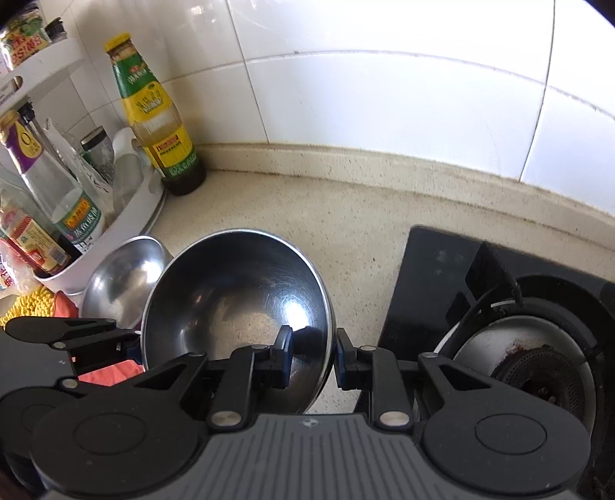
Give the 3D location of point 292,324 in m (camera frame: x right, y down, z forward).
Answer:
(-0.009, 0.033, 0.154)

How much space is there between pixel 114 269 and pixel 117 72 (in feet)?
0.824

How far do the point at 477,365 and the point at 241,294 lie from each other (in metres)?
0.188

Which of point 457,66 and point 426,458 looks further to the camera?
point 457,66

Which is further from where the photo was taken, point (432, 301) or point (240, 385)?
point (432, 301)

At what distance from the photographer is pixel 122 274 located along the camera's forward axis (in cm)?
26.7

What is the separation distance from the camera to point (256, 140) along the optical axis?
14.57 inches

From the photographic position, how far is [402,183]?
320 millimetres

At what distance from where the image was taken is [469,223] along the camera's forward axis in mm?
284

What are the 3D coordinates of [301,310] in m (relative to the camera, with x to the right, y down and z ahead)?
(-0.004, 0.024, 0.151)

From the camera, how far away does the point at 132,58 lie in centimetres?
23.4

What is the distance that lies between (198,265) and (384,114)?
0.243 metres

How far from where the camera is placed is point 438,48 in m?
0.183

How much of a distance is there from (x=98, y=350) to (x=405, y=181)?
0.339 m

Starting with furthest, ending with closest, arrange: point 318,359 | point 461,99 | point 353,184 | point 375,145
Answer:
1. point 353,184
2. point 375,145
3. point 461,99
4. point 318,359

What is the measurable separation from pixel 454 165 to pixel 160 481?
346mm

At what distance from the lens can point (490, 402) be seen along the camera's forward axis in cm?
5.5

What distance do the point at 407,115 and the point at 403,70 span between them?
53mm

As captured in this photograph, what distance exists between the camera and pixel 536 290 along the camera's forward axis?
176 mm

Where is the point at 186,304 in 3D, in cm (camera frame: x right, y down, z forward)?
(-7.4, 2.4, 16.2)

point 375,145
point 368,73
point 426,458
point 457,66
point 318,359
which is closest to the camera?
point 426,458

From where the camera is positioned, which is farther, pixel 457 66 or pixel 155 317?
pixel 457 66

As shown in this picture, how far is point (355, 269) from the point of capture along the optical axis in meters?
0.279
